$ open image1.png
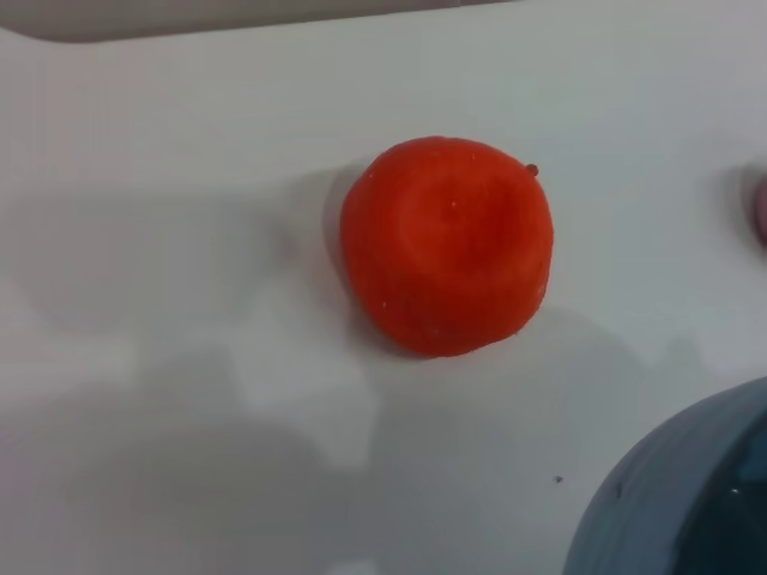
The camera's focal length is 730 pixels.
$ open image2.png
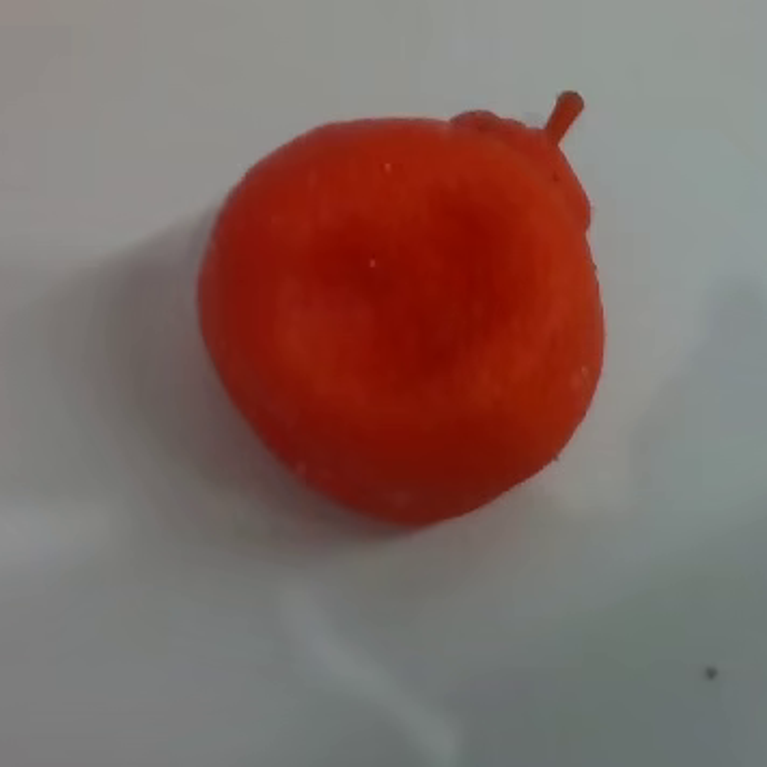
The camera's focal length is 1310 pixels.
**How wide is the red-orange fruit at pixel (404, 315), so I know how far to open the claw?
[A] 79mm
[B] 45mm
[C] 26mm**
[A]

